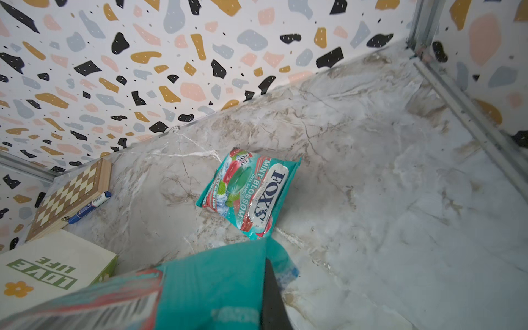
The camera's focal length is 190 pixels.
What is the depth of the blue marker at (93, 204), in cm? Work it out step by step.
True span ≈ 13.7 cm
Opposite edges: (68, 223), (110, 192)
Span in the image = √((110 − 68)² + (223 − 192)²) = 52 px
Depth = focal length × true span ÷ span in the image = 190 × 13.7 ÷ 52 = 50.1 cm
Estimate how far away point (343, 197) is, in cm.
26.5
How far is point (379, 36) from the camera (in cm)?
38.0
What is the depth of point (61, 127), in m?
0.54
